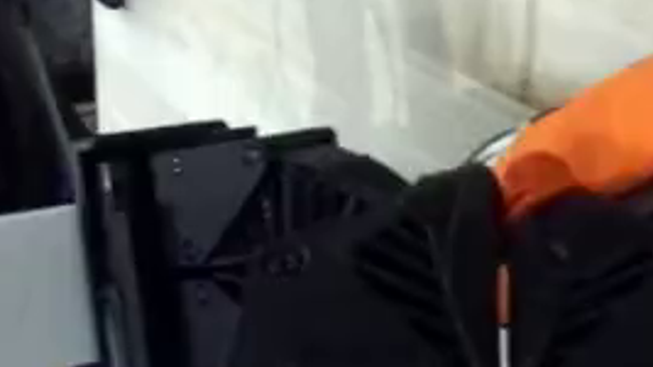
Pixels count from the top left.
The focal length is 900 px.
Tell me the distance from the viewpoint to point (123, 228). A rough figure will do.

32 centimetres

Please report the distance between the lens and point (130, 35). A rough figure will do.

78 centimetres

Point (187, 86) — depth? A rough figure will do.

68 centimetres

